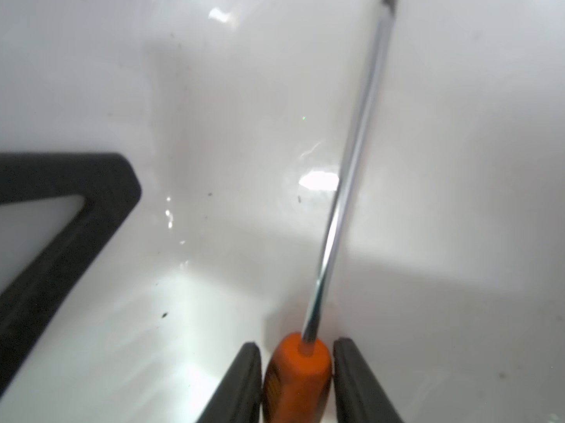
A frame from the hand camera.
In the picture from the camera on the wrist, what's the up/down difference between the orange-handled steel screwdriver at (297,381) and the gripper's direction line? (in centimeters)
Estimate: 0.3 centimetres down.

